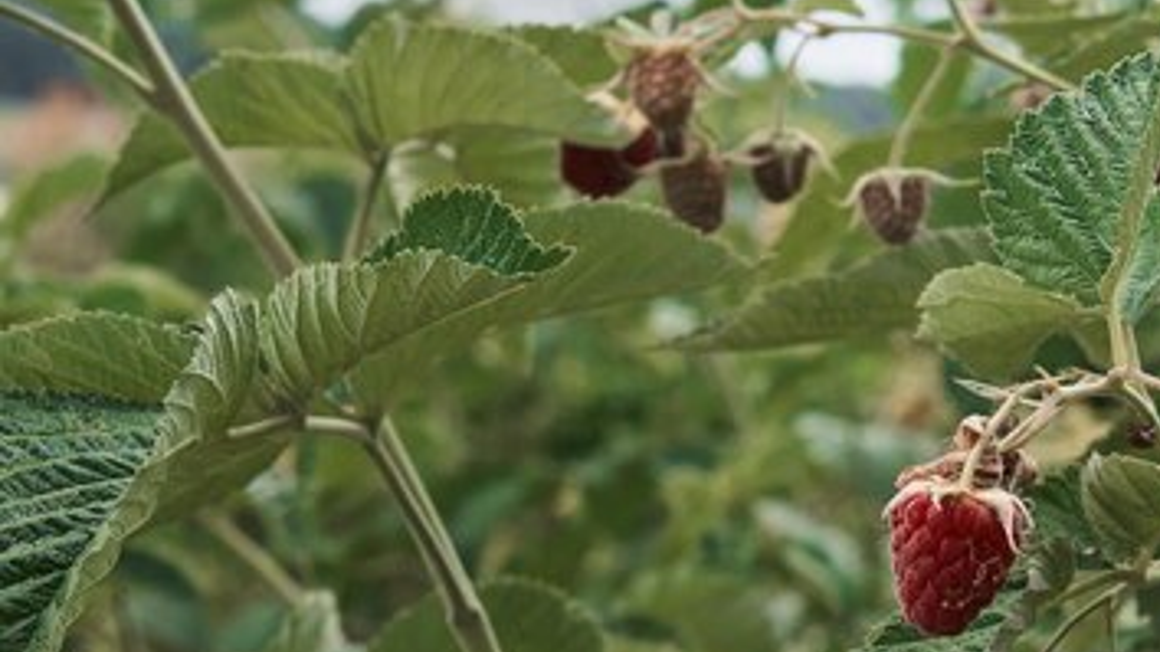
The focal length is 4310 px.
(1) Do you know how wide the red raspberry near (x=951, y=552) is?
Solution: 2.0 cm
(2) Need depth of the red raspberry near (x=951, y=552) from the camera.
a) 42.7 cm b) 59.8 cm
Solution: b) 59.8 cm
